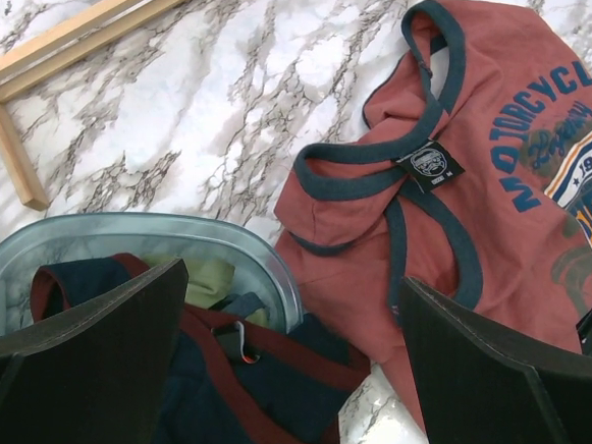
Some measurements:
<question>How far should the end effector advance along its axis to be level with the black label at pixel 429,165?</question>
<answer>14.7 cm.</answer>
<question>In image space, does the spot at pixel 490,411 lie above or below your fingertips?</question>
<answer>Below.</answer>
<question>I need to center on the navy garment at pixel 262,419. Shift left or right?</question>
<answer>Left.</answer>
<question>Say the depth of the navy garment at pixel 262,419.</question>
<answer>24.9 cm.</answer>
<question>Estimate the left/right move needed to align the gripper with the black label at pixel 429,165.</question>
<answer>10.0 cm right.</answer>
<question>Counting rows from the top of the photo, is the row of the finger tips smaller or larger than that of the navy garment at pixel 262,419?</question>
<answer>Smaller.</answer>
